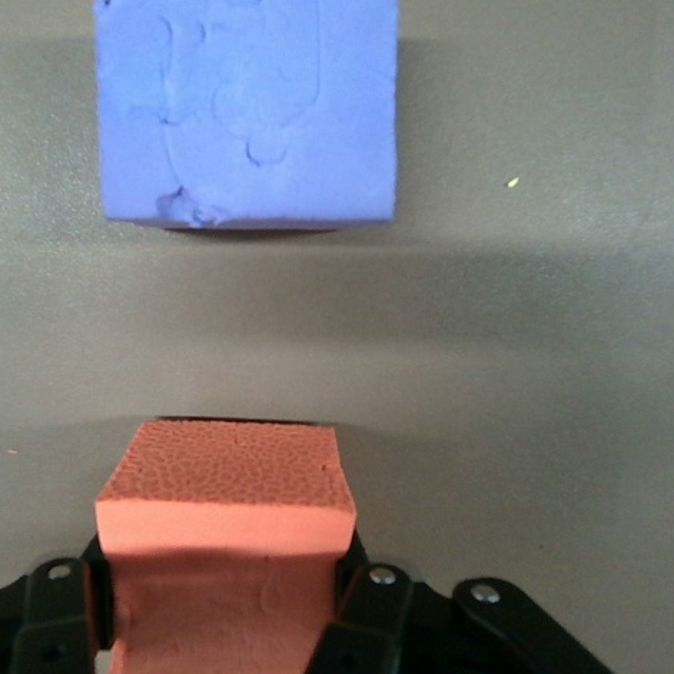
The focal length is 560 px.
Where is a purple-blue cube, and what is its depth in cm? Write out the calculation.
Pixel: (246, 102)
Edges: (98, 108), (395, 108)
Size in pixels = 395 − 98 = 297 px
Real size ≈ 5.8 cm
Distance = focal length × real size ÷ size in pixels = 560 × 5.8 ÷ 297 = 10.9 cm
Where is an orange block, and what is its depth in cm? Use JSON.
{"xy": [228, 502], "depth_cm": 12.3}
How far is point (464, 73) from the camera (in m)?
0.163
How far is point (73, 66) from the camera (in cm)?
16.3
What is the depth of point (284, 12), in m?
0.106
